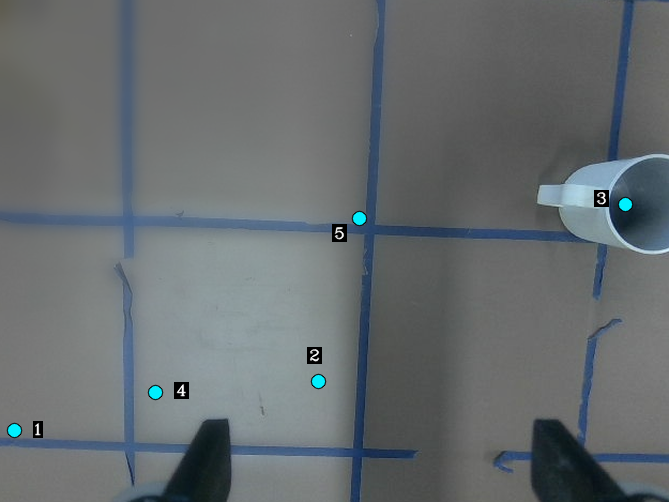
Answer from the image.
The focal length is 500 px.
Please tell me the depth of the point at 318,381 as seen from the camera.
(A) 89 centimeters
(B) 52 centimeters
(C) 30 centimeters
(B) 52 centimeters

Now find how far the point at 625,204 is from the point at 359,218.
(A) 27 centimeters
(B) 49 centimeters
(A) 27 centimeters

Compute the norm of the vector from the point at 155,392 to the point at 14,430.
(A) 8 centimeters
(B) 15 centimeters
(B) 15 centimeters

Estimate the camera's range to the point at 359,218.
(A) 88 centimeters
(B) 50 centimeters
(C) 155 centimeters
(B) 50 centimeters

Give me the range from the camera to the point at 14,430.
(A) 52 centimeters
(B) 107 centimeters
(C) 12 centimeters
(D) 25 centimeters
(A) 52 centimeters

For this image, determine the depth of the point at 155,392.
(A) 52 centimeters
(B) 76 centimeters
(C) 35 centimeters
(A) 52 centimeters

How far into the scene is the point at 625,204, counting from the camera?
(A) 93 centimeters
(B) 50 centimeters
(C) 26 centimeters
(B) 50 centimeters

